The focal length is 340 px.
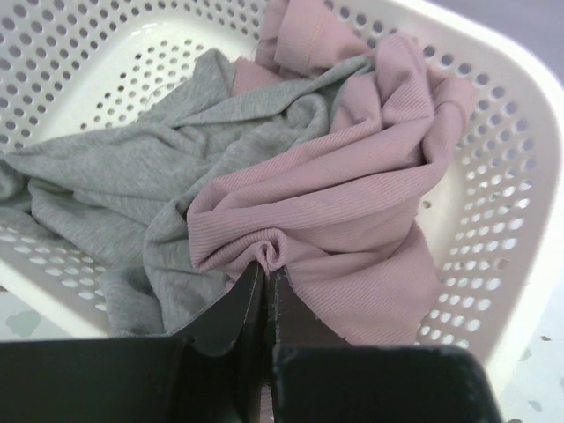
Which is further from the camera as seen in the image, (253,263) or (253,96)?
(253,96)

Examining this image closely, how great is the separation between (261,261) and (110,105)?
221 mm

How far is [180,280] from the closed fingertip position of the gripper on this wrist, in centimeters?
5.2

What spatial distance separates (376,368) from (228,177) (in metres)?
0.148

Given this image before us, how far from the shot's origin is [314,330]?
0.080m

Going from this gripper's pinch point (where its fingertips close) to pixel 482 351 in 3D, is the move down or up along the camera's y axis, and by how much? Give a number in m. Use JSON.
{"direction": "down", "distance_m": 0.035}

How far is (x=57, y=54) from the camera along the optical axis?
25.7 cm

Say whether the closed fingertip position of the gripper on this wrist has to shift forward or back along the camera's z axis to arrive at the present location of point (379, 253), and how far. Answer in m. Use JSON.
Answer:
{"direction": "forward", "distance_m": 0.025}

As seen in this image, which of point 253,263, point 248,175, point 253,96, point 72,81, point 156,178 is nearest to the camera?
point 253,263

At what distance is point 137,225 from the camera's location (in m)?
0.213

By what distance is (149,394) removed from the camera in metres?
0.030

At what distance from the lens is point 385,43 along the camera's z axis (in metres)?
0.186

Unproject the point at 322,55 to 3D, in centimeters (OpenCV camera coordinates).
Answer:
(2.2, -9.9, 21.3)

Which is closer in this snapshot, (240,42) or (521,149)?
(521,149)

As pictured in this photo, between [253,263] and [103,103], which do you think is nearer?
[253,263]

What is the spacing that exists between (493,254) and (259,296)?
0.463ft

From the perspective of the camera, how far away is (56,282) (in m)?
0.171

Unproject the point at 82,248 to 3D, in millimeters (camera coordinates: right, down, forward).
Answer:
(-126, 21, 209)

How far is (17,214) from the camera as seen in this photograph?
207mm

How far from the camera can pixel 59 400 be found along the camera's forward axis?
0.030m

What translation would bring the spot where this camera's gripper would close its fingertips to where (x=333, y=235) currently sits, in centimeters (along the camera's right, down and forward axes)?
(2.9, -1.5, 1.0)

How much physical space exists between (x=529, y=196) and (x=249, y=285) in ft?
0.499

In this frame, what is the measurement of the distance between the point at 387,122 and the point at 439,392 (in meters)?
0.163

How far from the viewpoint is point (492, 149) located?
0.677ft

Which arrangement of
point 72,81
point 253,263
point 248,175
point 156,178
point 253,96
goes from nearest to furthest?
point 253,263 < point 248,175 < point 156,178 < point 253,96 < point 72,81

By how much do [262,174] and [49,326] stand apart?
198 millimetres

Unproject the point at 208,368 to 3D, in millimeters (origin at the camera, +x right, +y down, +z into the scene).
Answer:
(-10, 19, 42)
